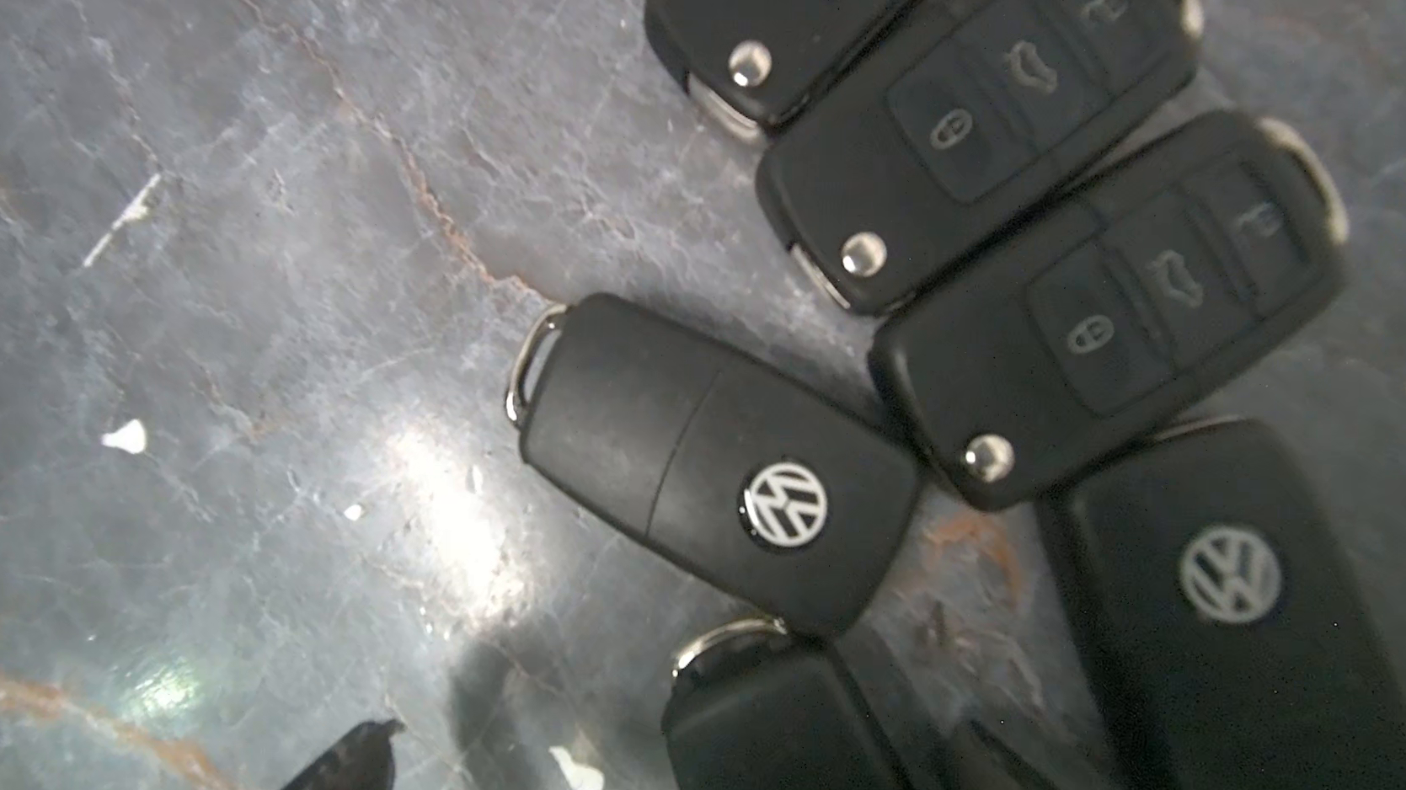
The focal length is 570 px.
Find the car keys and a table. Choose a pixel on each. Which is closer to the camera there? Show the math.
Car keys: at (716, 473), depth ≈ 8.7 cm
Table: at (226, 306), depth ≈ 11.9 cm
Depths: 8.7 < 11.9
Answer: car keys
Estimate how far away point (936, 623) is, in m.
0.10
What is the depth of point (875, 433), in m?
0.09
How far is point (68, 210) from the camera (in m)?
0.13
